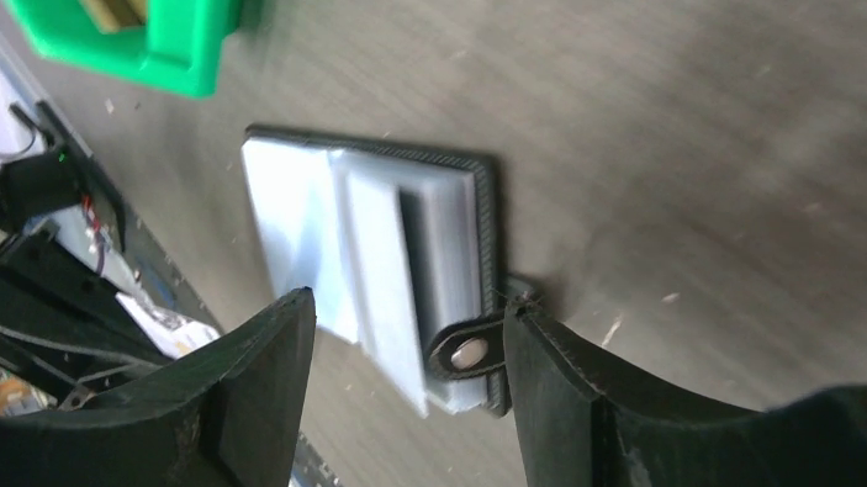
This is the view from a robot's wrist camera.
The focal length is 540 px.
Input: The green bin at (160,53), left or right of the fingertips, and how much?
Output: left: 10.2 cm
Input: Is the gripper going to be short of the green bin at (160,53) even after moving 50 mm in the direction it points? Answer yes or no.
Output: yes
